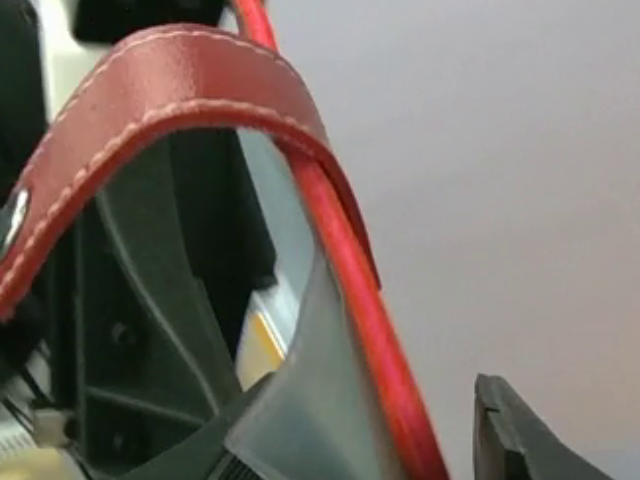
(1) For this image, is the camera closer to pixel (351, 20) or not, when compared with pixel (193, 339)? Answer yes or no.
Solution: no
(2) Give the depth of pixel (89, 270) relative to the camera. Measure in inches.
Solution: 8.9 inches
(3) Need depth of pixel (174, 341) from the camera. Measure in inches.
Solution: 8.0 inches
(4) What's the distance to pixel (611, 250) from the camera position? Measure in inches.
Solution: 24.9 inches
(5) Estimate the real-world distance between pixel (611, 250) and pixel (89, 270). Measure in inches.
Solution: 19.5 inches
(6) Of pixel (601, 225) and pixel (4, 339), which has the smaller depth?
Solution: pixel (4, 339)
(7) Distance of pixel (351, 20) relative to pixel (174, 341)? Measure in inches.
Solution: 17.2 inches
